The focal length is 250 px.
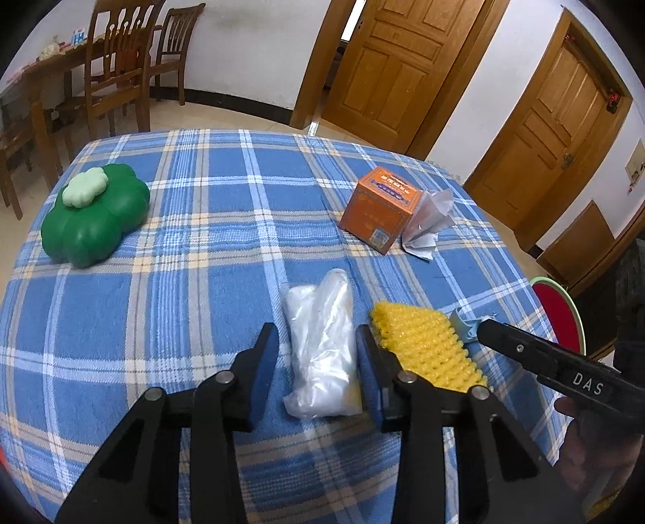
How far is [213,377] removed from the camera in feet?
0.244

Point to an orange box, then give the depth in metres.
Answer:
(378, 209), 0.168 metres

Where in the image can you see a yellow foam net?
(423, 347)

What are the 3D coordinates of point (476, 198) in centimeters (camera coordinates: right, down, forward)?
(134.9, -58.7, 176.7)

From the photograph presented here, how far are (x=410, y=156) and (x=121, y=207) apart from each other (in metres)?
1.834

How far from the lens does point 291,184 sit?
0.213m

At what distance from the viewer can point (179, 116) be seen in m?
1.354

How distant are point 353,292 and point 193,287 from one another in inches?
3.93

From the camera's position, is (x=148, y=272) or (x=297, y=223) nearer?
(x=148, y=272)

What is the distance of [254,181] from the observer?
202 mm

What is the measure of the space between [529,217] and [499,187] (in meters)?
0.473

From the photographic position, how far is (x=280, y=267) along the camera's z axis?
15.6 cm

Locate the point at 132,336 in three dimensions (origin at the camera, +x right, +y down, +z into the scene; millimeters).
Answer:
(-99, 37, 100)

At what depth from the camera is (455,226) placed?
0.860 feet

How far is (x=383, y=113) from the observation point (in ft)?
5.222

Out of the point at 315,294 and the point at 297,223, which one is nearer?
the point at 315,294

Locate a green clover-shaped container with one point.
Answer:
(95, 214)

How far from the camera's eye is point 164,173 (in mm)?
178

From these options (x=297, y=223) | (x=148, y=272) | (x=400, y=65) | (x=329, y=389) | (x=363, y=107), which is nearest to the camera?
(x=329, y=389)

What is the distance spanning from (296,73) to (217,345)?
70.04 inches

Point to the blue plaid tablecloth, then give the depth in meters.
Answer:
[181,302], 0.122 meters

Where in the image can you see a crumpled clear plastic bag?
(323,347)
